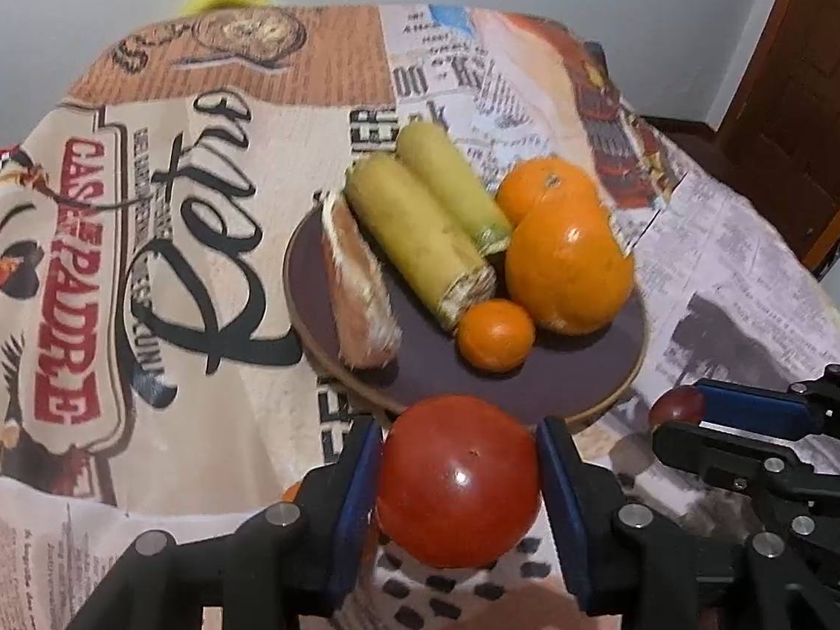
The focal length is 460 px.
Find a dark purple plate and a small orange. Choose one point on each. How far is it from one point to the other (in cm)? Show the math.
Dark purple plate: pixel (574, 377), depth ≈ 21.5 cm
Small orange: pixel (496, 333), depth ≈ 19.8 cm
Offset in the image plane ≈ 4.5 cm
Depth offset = 21.5 − 19.8 = 1.7 cm
Total distance = √(offset in the image plane² + depth offset²) = √(4.5² + 1.7²) = 4.8 cm
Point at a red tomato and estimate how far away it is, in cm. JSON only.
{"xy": [459, 475], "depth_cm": 10.2}
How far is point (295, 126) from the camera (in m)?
0.335
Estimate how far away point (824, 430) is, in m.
0.139
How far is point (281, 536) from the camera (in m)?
0.070
